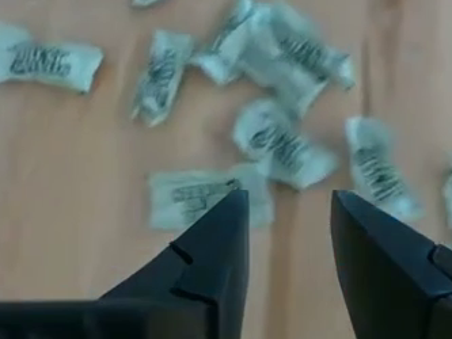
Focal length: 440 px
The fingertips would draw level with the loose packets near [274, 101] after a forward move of 12.3 cm.
